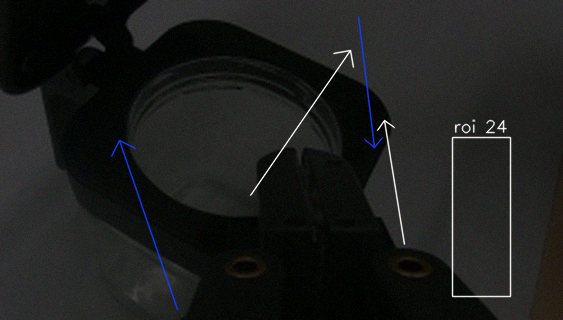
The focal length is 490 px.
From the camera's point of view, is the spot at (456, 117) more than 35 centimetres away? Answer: nope
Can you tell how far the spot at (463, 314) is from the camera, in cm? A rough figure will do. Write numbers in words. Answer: six centimetres
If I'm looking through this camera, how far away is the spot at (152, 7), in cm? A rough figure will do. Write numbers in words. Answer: twenty-nine centimetres
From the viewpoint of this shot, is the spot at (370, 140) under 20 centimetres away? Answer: yep
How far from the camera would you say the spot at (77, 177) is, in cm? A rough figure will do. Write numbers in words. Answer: eleven centimetres
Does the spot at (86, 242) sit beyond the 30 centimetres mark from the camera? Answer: nope
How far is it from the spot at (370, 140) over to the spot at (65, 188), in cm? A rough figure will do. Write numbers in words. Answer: thirteen centimetres
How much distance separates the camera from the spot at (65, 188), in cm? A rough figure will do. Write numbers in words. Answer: twenty centimetres
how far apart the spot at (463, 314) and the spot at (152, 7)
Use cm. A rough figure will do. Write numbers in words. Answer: twenty-seven centimetres
